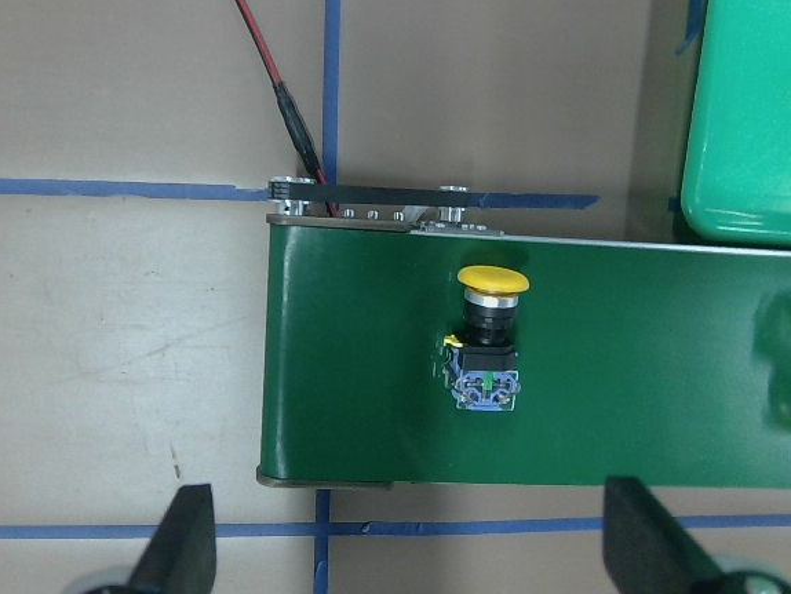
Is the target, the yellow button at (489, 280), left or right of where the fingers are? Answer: right
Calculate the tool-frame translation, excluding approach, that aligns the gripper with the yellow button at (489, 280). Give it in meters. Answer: 0.063 right and 0.026 up
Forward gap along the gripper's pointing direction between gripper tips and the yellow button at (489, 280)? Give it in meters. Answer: 0.204
